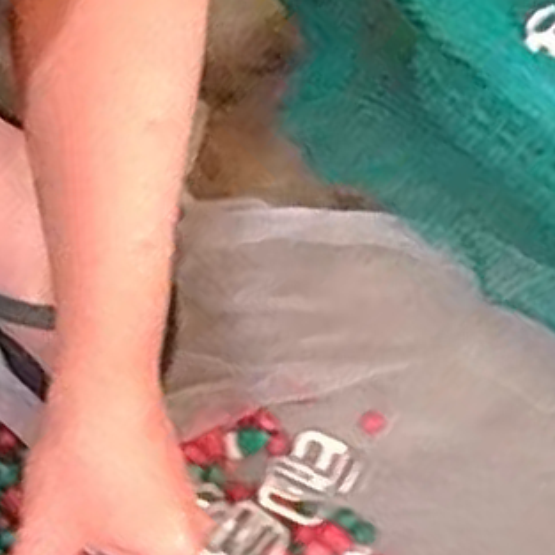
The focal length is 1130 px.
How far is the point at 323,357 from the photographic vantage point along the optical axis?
1.860ft

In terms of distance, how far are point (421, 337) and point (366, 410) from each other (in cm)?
4.6

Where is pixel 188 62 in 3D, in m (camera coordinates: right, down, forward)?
(-0.032, -0.077, 0.412)

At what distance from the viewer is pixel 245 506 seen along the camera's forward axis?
1.798 ft

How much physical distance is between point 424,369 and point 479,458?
2.05 inches

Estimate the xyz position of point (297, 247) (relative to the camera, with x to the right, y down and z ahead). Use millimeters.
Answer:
(10, -15, 581)

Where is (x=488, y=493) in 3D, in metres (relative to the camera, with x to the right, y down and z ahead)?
(0.105, 0.109, 0.567)

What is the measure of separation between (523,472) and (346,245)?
14.4cm

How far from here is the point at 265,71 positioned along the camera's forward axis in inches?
24.85

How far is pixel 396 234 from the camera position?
0.575 meters

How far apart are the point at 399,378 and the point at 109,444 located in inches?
8.19

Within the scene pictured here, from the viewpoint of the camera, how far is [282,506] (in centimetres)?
55.1

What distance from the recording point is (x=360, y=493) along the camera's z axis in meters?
0.570

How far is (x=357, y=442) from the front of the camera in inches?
22.63

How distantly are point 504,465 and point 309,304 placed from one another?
126 millimetres

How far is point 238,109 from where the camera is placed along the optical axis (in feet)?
2.070

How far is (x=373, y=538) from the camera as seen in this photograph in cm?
55.9

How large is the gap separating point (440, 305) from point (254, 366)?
99 mm
